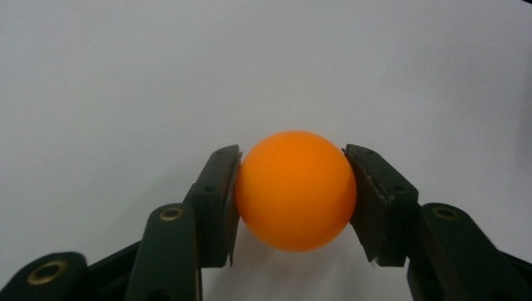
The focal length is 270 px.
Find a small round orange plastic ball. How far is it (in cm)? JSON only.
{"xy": [296, 184], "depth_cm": 6.6}
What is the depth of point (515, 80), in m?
0.20
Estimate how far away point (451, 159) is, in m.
0.16
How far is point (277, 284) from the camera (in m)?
0.11
